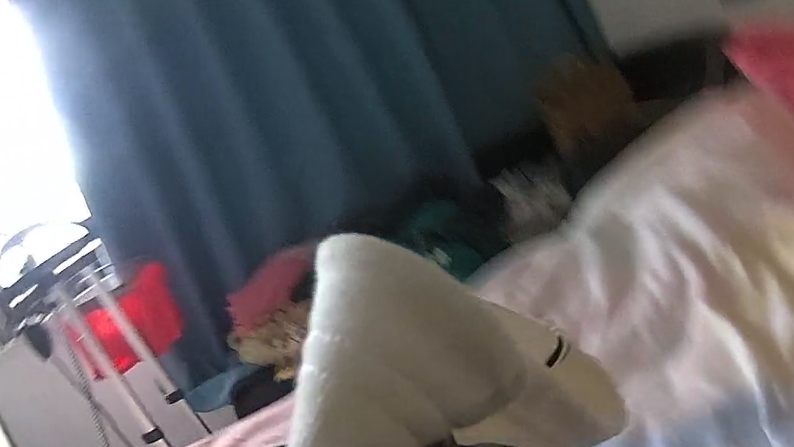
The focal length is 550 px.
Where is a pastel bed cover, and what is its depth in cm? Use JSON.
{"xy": [772, 303], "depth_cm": 38.7}
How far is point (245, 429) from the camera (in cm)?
61.0
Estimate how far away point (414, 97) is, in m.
1.587
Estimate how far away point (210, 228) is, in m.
1.542
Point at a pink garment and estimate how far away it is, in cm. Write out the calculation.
Pixel: (272, 283)
Opposite edges: (232, 323), (314, 246)
Apparent span = √((314 − 232)² + (323 − 246)²) = 112 px
True span ≈ 31.4 cm
Depth = focal length × true span / apparent span = 550 × 31.4 / 112 = 154.2 cm
